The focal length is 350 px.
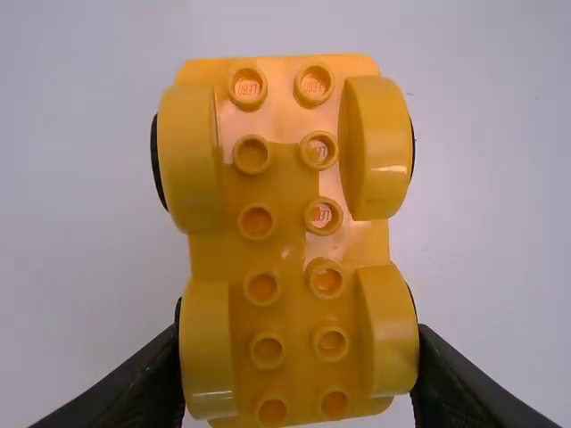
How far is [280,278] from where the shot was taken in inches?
3.37

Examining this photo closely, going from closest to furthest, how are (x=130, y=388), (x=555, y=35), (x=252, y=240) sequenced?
1. (x=130, y=388)
2. (x=252, y=240)
3. (x=555, y=35)

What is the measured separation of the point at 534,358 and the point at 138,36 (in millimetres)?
339

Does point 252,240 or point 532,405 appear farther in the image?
point 532,405

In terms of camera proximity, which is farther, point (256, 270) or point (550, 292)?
point (550, 292)

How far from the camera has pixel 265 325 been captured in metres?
0.087

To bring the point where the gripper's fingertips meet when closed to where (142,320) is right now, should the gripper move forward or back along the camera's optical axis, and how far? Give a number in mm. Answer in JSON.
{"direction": "forward", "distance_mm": 136}

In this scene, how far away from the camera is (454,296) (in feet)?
0.749

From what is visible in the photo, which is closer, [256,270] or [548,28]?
[256,270]

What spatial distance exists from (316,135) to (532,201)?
0.688 ft

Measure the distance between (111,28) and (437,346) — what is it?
0.872ft

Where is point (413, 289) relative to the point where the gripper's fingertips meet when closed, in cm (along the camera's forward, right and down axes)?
(13.4, 7.9, 1.3)

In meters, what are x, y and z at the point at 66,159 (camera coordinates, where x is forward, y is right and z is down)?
(0.231, -0.152, -0.039)

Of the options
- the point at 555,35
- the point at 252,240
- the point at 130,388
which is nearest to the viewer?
the point at 130,388

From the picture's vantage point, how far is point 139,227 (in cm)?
23.0

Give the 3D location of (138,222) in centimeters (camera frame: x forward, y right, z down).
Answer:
(23.0, -10.2, 0.3)

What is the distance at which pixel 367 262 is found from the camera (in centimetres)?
9.1

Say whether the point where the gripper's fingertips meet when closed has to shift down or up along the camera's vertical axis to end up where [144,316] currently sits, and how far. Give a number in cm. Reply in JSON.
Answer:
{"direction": "down", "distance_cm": 3.1}

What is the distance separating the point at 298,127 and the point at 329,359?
0.058 metres

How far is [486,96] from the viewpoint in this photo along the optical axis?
0.226 metres

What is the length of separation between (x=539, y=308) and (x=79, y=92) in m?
0.337

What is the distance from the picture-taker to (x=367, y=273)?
89 mm

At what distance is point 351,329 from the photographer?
0.293 feet

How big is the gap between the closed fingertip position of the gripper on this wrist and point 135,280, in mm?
172

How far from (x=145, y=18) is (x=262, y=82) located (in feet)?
0.659

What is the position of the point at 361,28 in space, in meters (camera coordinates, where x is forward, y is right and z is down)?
(0.227, 0.045, -0.124)

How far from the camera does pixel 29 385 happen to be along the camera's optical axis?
0.759ft
